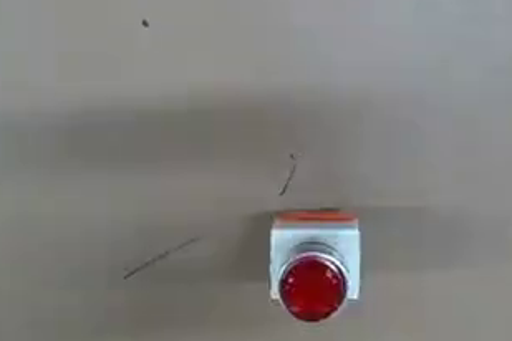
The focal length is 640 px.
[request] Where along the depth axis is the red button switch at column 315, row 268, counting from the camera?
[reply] 236 millimetres
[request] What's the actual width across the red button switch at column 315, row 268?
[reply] 25 millimetres
